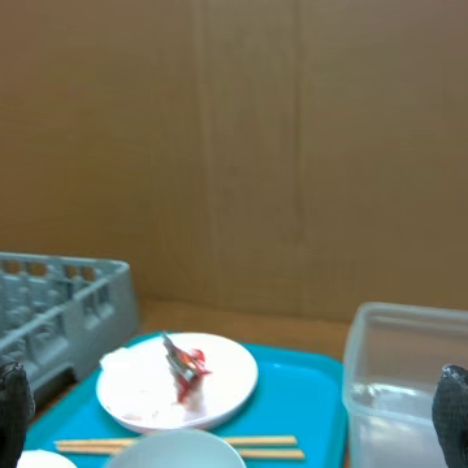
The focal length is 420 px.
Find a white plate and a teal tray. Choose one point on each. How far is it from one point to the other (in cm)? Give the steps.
White plate: pixel (134, 388), depth ≈ 49.6 cm
Teal tray: pixel (293, 407), depth ≈ 46.1 cm
Offset across the image ≈ 18.2 cm
Depth offset = 49.6 - 46.1 = 3.5 cm
Straight-line distance = √(offset across the image² + depth offset²) = √(18.2² + 3.5²) = 18.5 cm
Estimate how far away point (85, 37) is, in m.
0.674
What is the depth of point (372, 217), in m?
0.586
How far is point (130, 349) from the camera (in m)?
0.567
